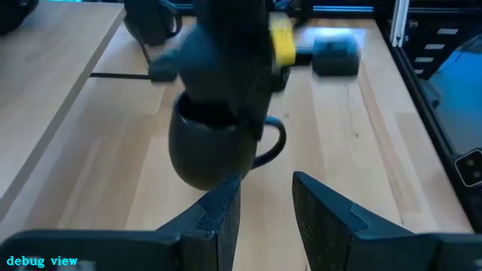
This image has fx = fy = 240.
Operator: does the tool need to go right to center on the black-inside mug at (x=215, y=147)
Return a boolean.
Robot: False
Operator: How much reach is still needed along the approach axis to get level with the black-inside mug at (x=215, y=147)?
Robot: About 0.126 m.
